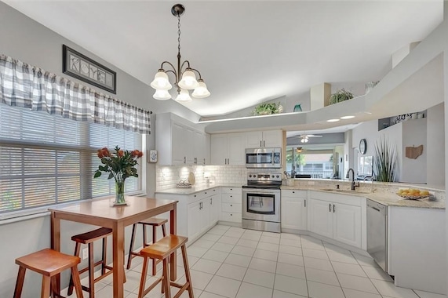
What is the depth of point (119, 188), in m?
2.23
